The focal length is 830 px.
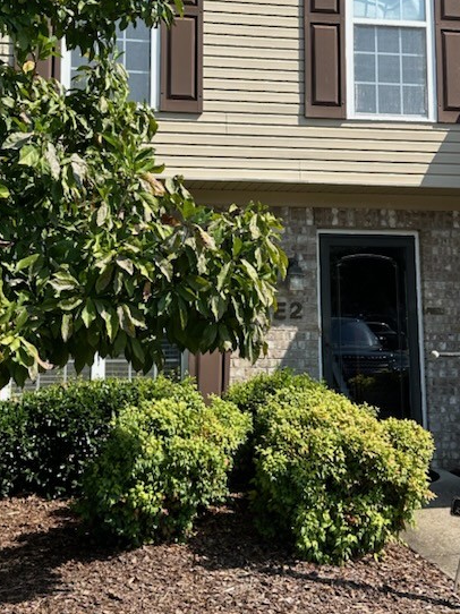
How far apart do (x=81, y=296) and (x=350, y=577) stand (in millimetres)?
2503

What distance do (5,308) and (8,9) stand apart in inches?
73.2

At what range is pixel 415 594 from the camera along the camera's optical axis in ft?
16.8

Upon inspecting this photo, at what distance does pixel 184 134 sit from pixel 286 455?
3.71 meters

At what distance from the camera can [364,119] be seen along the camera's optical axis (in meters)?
8.47

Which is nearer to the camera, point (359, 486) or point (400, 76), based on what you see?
point (359, 486)

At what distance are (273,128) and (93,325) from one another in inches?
183

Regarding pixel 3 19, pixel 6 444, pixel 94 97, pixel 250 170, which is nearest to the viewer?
pixel 3 19

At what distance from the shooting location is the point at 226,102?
27.0 ft

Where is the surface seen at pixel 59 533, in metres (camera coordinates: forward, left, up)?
(6.19, 1.23, -1.61)

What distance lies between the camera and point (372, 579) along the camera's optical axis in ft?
17.5

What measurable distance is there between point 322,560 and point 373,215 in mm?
4443

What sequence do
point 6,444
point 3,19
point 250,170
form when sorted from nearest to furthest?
1. point 3,19
2. point 6,444
3. point 250,170

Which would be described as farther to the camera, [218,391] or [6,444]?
[218,391]

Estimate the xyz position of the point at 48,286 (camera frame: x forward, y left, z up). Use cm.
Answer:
(420, 92, 11)

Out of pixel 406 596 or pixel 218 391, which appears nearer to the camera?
pixel 406 596

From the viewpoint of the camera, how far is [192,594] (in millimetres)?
4942

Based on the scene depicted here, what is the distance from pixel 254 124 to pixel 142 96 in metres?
1.17

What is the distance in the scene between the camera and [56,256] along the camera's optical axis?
4.45m

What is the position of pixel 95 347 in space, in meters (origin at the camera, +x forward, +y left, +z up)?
(4.34, 0.70, -0.20)

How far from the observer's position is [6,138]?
4756 mm

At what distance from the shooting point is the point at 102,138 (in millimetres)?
5028

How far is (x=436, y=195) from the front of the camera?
8.94 m
